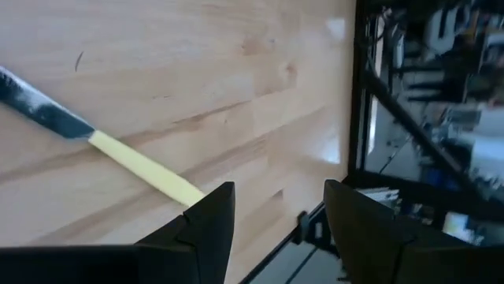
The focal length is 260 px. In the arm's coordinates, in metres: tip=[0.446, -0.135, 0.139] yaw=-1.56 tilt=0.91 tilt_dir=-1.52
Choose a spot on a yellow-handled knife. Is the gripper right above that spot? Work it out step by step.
Yellow-handled knife: pixel (21, 97)
Where the gripper would land: (126, 137)
Gap right in the picture ≈ -0.053 m
Gap up in the picture ≈ 0.035 m
Picture right, in the arm's axes = (cos(yaw), sin(yaw)) = (cos(-1.56), sin(-1.56)) = (0.011, -1.000)
Picture up, in the arm's axes = (-sin(yaw), cos(yaw)) = (1.000, 0.011)
Move = gap right × picture right + gap up × picture up = -0.053 × (0.011, -1.000) + 0.035 × (1.000, 0.011) = (0.034, 0.053) m
New position = tip + move = (0.446, -0.135) + (0.034, 0.053) = (0.480, -0.082) m
Distance to move = √(0.034² + 0.053²) = 0.063 m
Lined up (within 0.02 m)? 0.063 ≥ 0.02, so no
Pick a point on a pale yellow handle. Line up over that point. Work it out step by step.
Pale yellow handle: pixel (151, 172)
Where the gripper would land: (126, 137)
Gap right in the picture ≈ 0.011 m
Gap up in the picture ≈ -0.030 m
Picture right, in the arm's axes = (cos(yaw), sin(yaw)) = (cos(-1.56), sin(-1.56)) = (0.011, -1.000)
Picture up, in the arm's axes = (-sin(yaw), cos(yaw)) = (1.000, 0.011)
Move = gap right × picture right + gap up × picture up = 0.011 × (0.011, -1.000) + (-0.030) × (1.000, 0.011) = (-0.030, -0.011) m
New position = tip + move = (0.446, -0.135) + (-0.030, -0.011) = (0.416, -0.146) m
Distance to move = √((-0.030)² + (-0.011)²) = 0.032 m
Lined up before the move (within 0.02 m)? 0.032 ≥ 0.02, so no
